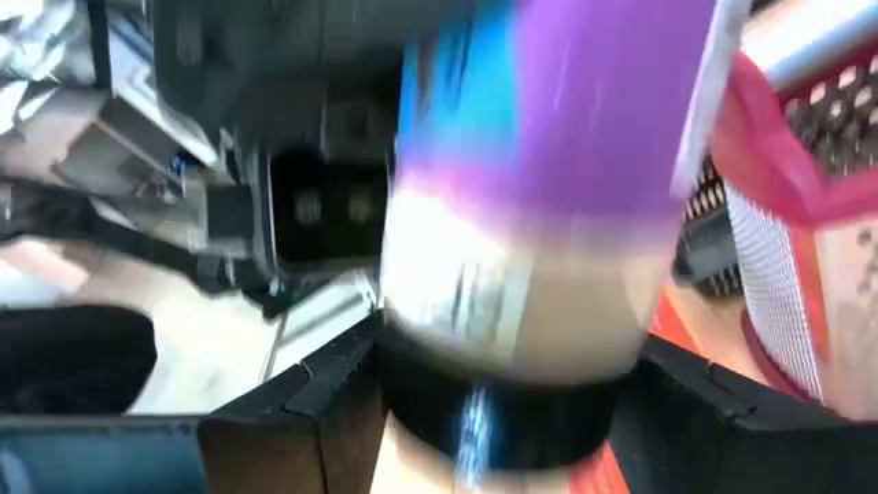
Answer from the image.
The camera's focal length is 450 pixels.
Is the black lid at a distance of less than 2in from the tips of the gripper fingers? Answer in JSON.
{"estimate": true}

